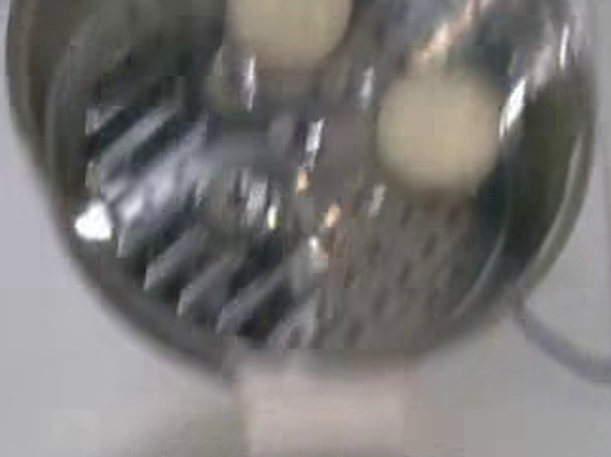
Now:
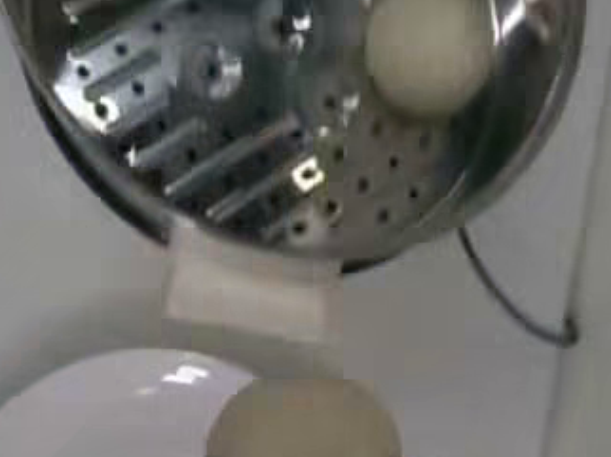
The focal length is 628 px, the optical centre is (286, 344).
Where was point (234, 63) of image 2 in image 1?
[258, 190]
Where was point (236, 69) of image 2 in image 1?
[261, 195]
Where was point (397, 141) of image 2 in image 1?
[427, 225]
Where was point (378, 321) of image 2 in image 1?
[434, 395]
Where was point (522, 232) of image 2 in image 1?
[554, 276]
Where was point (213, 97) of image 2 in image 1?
[244, 226]
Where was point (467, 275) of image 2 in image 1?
[511, 331]
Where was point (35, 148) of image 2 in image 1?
[68, 300]
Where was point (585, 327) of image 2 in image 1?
out of view
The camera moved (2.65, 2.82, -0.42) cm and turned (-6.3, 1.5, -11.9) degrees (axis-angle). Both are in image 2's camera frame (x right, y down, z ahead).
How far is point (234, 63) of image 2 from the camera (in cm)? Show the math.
Same point in image 1: (258, 190)
Lens distortion: small
Corrected for the turn = (258, 190) rotated by (6.3, -1.5, 11.9) degrees = (281, 110)
Disparity in x = 281 - 234 = 47 px
Pixels from centre = 281 - 286 = -5 px
Depth = (focal length · move right - pixels from centre · move ahead) / disparity = (628 · 2.65 - (-5) · (-0.42)) / 47 = (1664.2 - 2.1) / 47 = 1662.1 / 47 = 35.4 cm
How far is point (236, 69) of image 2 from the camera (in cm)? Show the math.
Same point in image 1: (261, 195)
Lens distortion: small
Corrected for the turn = (261, 195) rotated by (6.3, -1.5, 11.9) degrees = (283, 116)
Disparity in x = 283 - 236 = 47 px
Pixels from centre = 283 - 286 = -3 px
Depth = (focal length · move right - pixels from centre · move ahead) / disparity = (628 · 2.65 - (-3) · (-0.42)) / 47 = (1664.2 - 1.26) / 47 = 1662.94 / 47 = 35.4 cm
